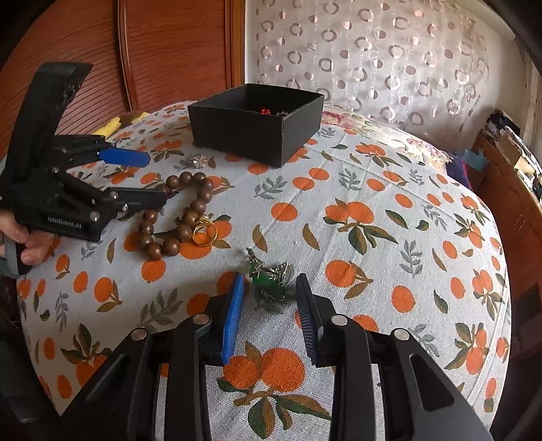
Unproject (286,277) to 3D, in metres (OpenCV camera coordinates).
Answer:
(0.010, 0.031, 0.132)

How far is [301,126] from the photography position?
0.207 meters

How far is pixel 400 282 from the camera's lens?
0.422 feet

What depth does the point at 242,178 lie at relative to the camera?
19.9 cm

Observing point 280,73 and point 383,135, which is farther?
point 280,73

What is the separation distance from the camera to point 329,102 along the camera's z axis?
174.6cm

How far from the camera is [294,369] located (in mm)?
96

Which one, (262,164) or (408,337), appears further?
(262,164)

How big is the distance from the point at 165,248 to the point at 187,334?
0.088 meters

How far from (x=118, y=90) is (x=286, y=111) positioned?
85.4 centimetres

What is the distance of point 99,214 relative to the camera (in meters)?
0.098

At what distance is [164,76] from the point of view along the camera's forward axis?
2.337 feet

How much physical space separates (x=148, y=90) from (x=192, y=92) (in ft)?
0.971

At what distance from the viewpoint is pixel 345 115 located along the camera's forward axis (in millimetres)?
1059

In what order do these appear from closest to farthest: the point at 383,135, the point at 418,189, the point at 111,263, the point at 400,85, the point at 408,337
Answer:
the point at 408,337
the point at 111,263
the point at 418,189
the point at 383,135
the point at 400,85

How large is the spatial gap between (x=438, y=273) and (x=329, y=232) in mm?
106

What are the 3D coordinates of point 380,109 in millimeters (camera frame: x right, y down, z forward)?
(1038, -1124, 1530)
